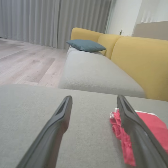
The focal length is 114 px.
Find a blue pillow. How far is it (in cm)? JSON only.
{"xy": [85, 45], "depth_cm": 166.5}
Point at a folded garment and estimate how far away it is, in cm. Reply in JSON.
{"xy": [154, 126], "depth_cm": 26.2}
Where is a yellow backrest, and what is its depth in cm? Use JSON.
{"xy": [154, 65], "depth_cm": 77.3}
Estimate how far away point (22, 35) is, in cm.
328.1
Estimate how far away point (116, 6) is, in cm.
271.9
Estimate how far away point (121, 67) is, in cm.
128.7
